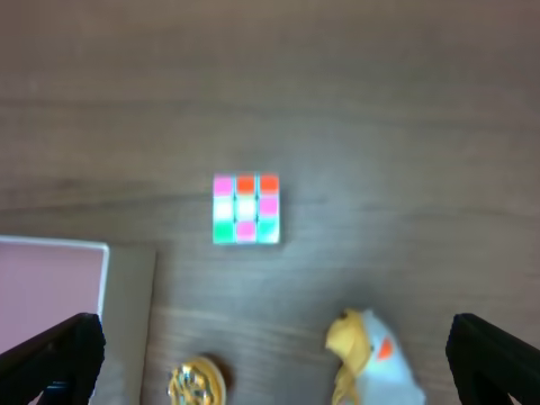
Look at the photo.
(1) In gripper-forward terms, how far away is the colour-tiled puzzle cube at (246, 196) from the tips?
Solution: 207 mm
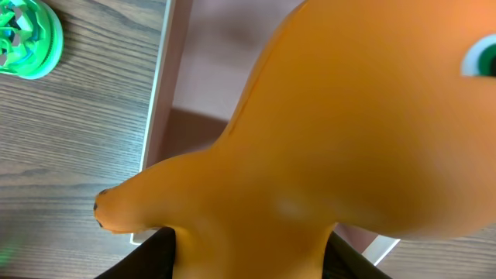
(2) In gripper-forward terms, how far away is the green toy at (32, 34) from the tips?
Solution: 90 mm
